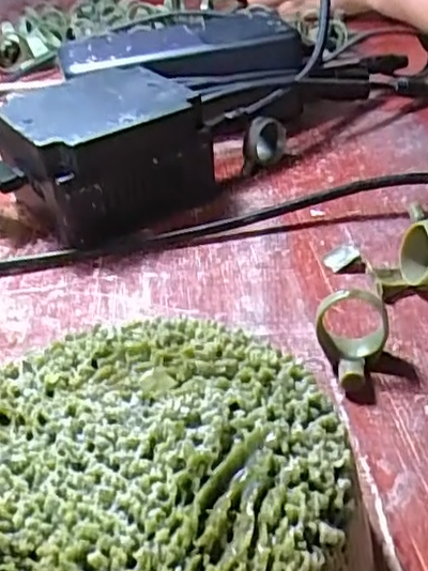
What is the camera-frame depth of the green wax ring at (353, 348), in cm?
22.0
